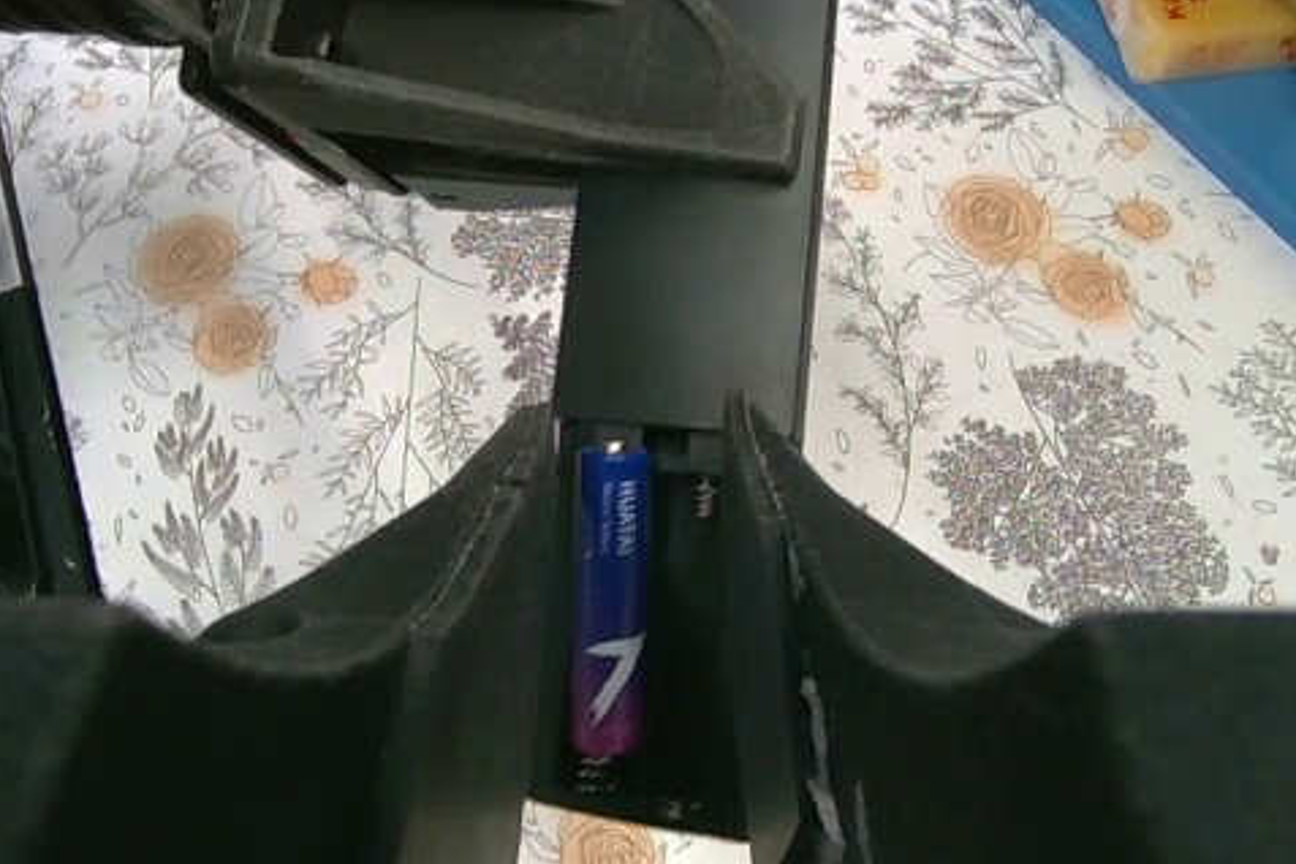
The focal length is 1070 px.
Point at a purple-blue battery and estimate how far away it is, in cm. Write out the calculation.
Position in the image: (612, 512)
Endpoints: (607, 757), (615, 444)
Span in the image = √((615 − 607)² + (757 − 444)²) = 313 px
Actual span ≈ 4.2 cm
Distance = focal length × actual span / span in the image = 1070 × 4.2 / 313 = 14.4 cm
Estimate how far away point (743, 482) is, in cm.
11.9
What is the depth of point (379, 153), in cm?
19.0
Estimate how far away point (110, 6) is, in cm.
19.5
